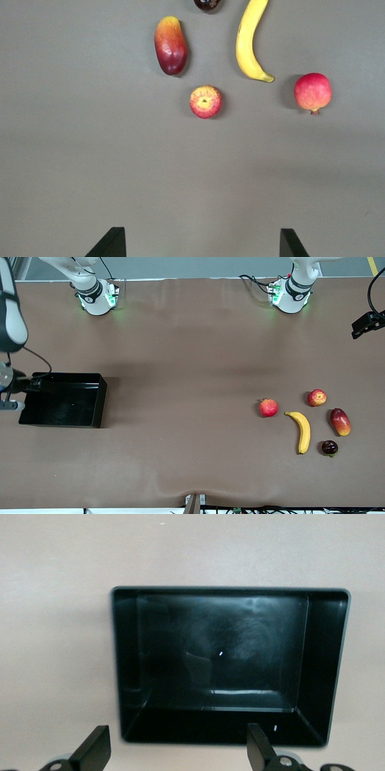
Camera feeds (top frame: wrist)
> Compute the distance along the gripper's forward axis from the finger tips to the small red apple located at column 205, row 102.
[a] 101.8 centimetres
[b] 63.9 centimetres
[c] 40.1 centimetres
c
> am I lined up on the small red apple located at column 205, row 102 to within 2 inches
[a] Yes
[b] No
b
